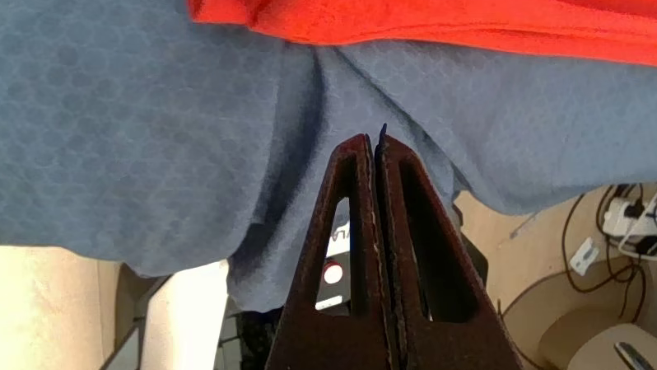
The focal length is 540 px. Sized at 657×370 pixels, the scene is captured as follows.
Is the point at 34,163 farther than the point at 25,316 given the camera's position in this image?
No

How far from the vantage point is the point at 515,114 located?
0.828 ft

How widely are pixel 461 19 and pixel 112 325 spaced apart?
0.773 meters

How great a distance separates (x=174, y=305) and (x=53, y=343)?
1.014 ft

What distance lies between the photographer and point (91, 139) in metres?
0.173

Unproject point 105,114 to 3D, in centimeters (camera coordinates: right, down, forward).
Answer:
(-7.1, -2.2, 16.8)

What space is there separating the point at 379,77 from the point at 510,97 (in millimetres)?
86

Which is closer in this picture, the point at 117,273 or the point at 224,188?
the point at 224,188

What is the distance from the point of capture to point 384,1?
0.542 feet

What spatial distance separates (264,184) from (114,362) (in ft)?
1.600

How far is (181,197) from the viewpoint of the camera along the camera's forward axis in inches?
7.87

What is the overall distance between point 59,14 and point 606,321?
1.411m

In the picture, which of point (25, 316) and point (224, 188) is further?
point (25, 316)

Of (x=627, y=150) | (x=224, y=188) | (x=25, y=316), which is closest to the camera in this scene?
(x=224, y=188)

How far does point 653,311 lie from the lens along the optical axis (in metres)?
1.385

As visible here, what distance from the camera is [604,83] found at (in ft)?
0.903

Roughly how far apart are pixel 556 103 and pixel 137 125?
0.659ft

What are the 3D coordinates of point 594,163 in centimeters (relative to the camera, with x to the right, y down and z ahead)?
(15.8, -1.3, 31.7)

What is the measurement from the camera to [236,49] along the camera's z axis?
0.167 meters

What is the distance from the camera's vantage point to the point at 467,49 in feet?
0.672

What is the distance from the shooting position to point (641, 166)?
350mm

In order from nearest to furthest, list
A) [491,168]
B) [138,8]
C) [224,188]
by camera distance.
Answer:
[138,8] → [224,188] → [491,168]

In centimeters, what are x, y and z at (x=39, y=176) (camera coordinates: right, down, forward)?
(-9.7, -0.3, 17.8)
